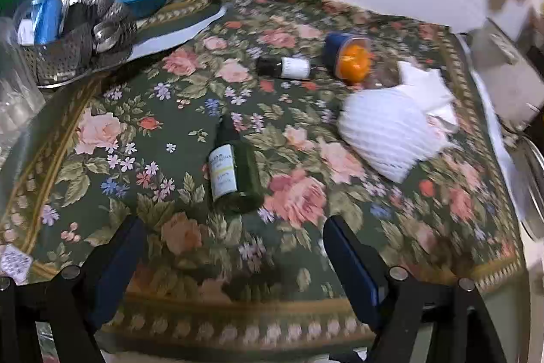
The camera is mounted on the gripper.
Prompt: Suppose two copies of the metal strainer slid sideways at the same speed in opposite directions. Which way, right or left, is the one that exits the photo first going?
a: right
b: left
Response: b

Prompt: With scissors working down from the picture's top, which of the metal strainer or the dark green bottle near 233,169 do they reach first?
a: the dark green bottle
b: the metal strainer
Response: b

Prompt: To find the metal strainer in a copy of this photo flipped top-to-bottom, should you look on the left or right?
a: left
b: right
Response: a

